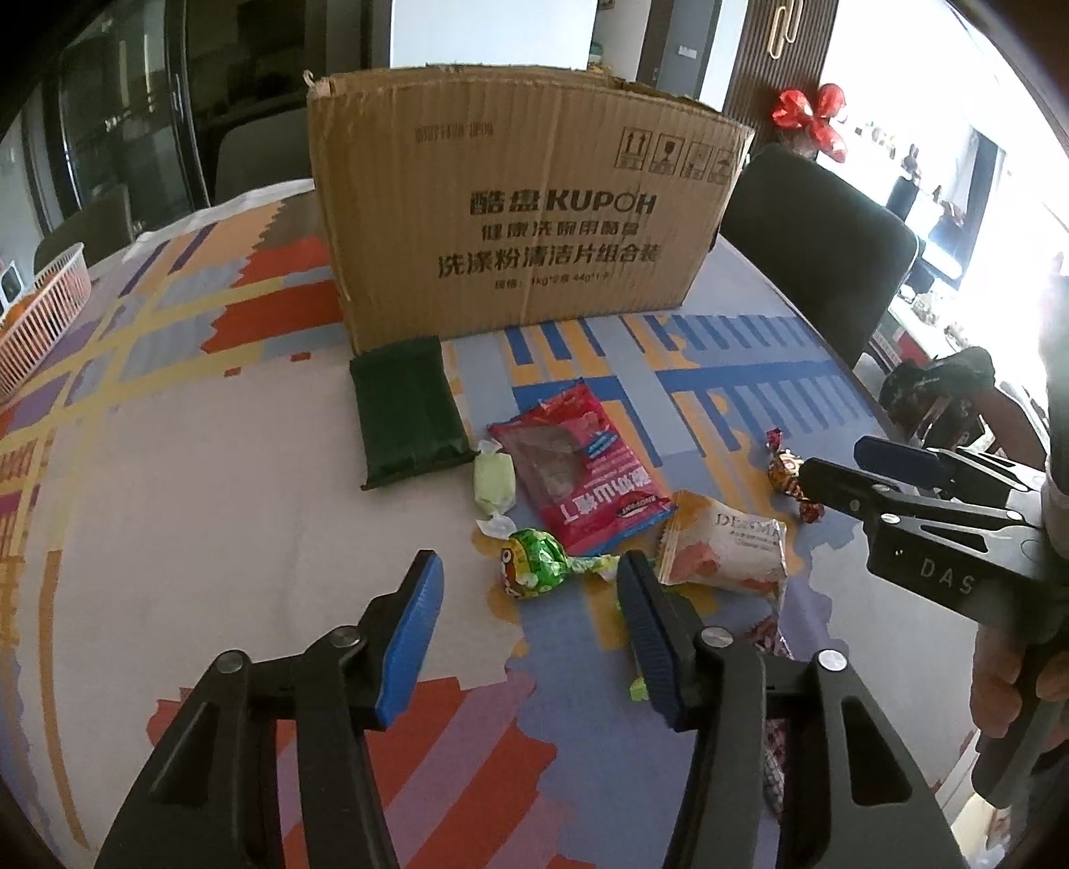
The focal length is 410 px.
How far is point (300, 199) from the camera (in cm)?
38.1
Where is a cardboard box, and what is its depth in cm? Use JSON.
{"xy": [484, 197], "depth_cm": 16.1}
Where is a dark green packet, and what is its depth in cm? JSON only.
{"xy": [409, 418], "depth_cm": 18.6}
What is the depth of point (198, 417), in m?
0.186
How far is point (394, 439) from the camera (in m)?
0.179
